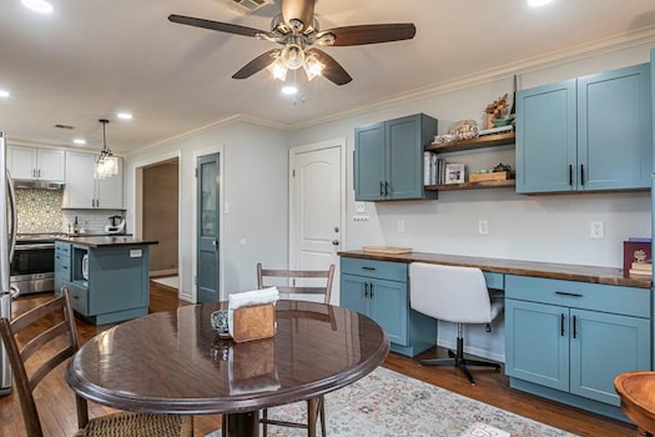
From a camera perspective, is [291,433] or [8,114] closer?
[291,433]

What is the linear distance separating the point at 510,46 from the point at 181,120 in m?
3.79

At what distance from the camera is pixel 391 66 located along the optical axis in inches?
121

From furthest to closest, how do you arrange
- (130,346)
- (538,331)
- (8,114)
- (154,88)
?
1. (8,114)
2. (154,88)
3. (538,331)
4. (130,346)

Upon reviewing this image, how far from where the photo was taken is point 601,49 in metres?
2.66

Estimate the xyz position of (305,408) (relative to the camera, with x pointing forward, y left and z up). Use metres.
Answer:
(2.46, 0.15, -1.21)

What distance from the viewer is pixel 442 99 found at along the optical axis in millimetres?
3525

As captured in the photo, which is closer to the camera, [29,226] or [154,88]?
[154,88]

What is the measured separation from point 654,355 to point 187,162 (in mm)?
5285

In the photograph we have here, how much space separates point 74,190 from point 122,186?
0.79 m

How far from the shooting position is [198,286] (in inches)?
202

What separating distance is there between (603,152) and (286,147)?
3537 millimetres

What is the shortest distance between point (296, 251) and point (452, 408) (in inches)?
113

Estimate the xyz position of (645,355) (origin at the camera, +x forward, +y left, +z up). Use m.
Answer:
(2.17, -1.78, -0.76)

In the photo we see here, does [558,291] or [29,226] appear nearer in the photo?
[558,291]

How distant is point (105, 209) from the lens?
272 inches

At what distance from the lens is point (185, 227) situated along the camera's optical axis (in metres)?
5.51

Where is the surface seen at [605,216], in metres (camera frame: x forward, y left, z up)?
(2.69, -1.96, 0.02)

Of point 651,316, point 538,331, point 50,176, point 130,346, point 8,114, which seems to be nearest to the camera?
point 130,346

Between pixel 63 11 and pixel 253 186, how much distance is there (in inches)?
106

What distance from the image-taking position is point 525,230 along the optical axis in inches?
121

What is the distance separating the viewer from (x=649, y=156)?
7.52ft

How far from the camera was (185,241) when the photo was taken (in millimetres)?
5502
